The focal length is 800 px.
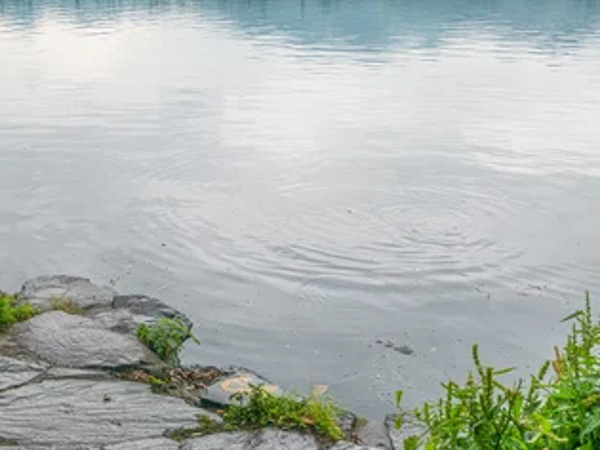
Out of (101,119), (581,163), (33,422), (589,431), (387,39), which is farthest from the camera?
(387,39)

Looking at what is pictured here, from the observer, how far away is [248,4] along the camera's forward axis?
5248cm

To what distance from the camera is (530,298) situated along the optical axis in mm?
7731

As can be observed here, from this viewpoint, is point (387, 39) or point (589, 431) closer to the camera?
point (589, 431)

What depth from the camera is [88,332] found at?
5.12 m

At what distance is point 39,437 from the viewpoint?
3710 millimetres

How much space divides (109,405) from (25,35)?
29.3 m

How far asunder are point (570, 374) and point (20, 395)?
2.64 metres

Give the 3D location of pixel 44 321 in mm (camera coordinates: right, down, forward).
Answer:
(-1702, 647, 5215)

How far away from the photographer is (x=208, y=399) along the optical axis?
4419mm

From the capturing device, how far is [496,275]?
812 centimetres

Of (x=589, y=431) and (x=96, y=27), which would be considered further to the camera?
(x=96, y=27)

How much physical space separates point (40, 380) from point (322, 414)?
5.06 ft

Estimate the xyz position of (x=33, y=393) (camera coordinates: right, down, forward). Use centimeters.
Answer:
(-141, 90, 415)

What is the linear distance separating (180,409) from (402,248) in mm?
4851

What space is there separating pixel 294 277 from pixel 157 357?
113 inches

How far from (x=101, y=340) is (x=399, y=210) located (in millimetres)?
5540

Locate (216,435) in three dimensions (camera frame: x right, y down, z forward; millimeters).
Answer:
(-413, 1018, 3931)

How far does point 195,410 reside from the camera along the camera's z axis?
4209 mm

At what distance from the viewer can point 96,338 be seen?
5.04 metres

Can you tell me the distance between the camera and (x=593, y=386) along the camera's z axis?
3.27 metres

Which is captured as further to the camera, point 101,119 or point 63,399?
point 101,119

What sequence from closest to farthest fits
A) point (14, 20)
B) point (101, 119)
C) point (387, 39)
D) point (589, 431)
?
point (589, 431)
point (101, 119)
point (387, 39)
point (14, 20)
